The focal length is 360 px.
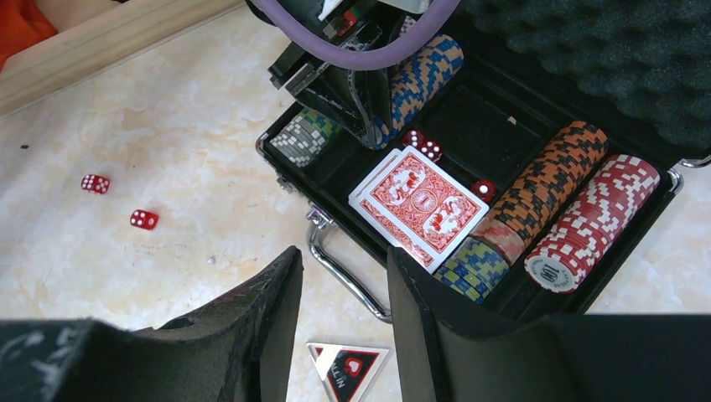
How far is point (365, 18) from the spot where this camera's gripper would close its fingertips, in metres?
0.141

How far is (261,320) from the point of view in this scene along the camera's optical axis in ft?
0.270

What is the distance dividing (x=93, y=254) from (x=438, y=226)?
34.6 cm

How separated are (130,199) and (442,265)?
0.326m

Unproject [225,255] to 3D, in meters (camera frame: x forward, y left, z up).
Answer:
(0.348, 0.125, -0.050)

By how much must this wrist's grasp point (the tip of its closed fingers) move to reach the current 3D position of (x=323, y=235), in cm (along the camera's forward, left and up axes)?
(19.1, 2.7, -1.0)

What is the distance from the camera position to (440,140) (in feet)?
1.121

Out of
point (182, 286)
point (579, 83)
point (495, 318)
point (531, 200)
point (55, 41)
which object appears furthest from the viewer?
point (55, 41)

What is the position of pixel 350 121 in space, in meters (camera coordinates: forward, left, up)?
(0.297, 0.004, 0.067)

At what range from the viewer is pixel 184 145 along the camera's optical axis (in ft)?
1.285

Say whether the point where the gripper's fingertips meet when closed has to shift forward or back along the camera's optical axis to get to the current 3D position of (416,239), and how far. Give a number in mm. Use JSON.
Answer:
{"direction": "forward", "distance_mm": 146}

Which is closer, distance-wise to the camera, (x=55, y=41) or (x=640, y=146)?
(x=640, y=146)

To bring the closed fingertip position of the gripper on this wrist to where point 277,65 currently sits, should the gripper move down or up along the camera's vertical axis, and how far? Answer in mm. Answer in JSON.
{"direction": "up", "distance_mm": 120}

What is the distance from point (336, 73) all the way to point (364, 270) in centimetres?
16.8

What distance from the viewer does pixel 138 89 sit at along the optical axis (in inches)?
16.69

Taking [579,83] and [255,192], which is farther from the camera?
[255,192]

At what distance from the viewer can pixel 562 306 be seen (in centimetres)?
27.0

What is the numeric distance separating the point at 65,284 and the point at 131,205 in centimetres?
9.9

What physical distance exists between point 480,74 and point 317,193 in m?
0.186

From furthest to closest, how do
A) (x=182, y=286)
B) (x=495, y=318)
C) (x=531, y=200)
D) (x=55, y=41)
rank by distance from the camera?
(x=55, y=41), (x=182, y=286), (x=531, y=200), (x=495, y=318)

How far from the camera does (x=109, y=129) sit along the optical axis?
1.355 ft

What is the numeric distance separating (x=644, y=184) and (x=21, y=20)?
67.5 centimetres

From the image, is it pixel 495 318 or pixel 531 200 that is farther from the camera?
pixel 531 200

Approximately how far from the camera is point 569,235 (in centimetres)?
26.5

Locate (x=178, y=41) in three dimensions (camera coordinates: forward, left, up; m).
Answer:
(0.438, 0.216, 0.197)

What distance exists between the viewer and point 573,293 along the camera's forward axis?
10.60 inches

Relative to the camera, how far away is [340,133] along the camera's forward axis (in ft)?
1.116
